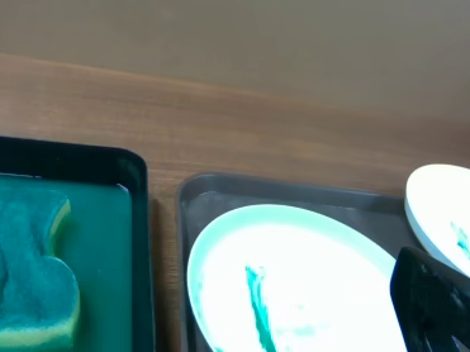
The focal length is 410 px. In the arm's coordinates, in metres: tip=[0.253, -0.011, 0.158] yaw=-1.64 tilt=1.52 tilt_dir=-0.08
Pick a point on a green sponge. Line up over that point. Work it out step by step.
Green sponge: pixel (14, 217)
Going straight down, the gripper lands: below the image
Gap right in the image ~ -0.093 m
Gap up in the image ~ 0.148 m
Image right, in the arm's axes = (cos(yaw), sin(yaw)) = (cos(-1.64), sin(-1.64)) = (-0.069, -0.998)
Image up, in the arm's axes = (-sin(yaw), cos(yaw)) = (0.998, -0.069)
Move = gap right * image right + gap up * image up = -0.093 * (-0.069, -0.998) + 0.148 * (0.998, -0.069) = (0.154, 0.083) m
Goal = tip + move = (0.253, -0.011) + (0.154, 0.083) = (0.407, 0.072) m
Distance to move = sqrt(0.154**2 + 0.083**2) = 0.175 m
Already lined up (within 0.02 m)? 0.175 >= 0.02, so no
